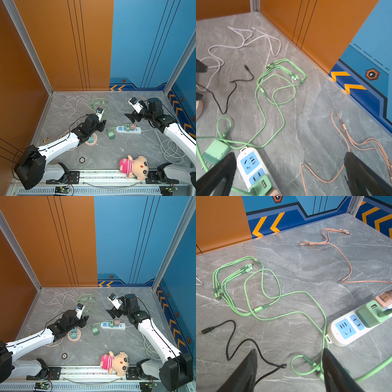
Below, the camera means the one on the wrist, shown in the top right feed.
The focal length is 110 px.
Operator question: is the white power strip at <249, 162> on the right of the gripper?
Nope
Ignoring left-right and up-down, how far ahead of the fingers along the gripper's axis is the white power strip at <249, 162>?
10.4 centimeters
